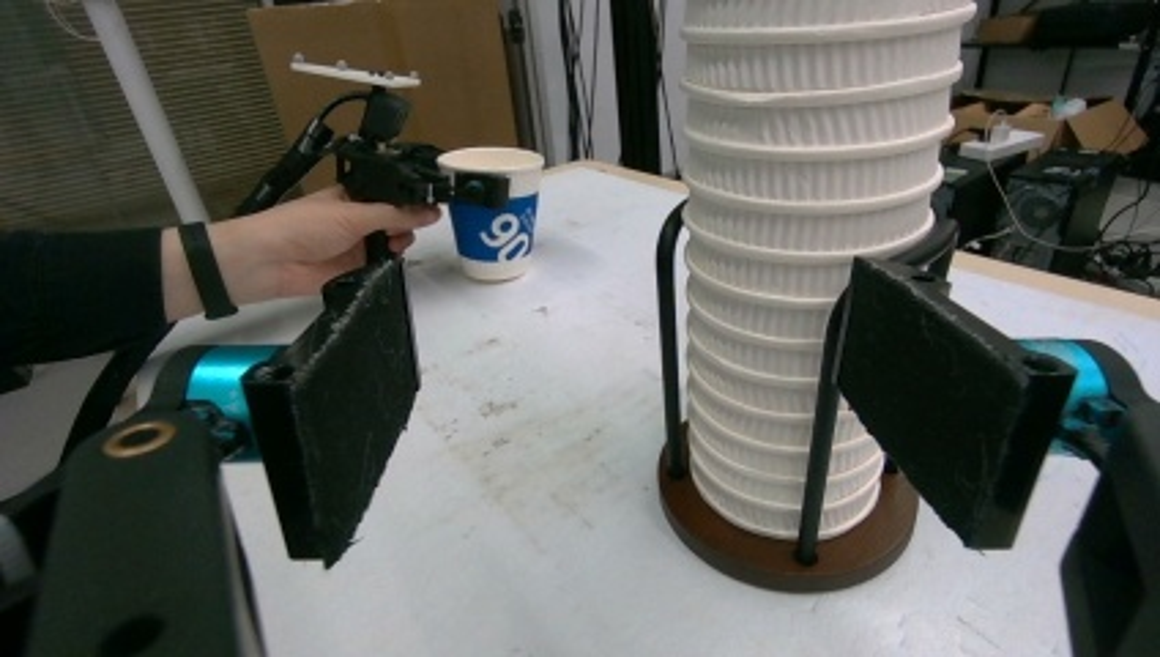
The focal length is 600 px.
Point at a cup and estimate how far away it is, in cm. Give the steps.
Position in the image: (493, 228)
Opposite edges: (452, 214), (534, 214)
Size in the image = 534 - 452 = 82 px
True size ≈ 6.3 cm
Distance from the camera = focal length · true size / size in the image = 600 · 6.3 / 82 = 46.1 cm
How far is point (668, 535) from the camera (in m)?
0.249
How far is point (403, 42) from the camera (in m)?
1.793
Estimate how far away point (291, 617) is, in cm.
23.4
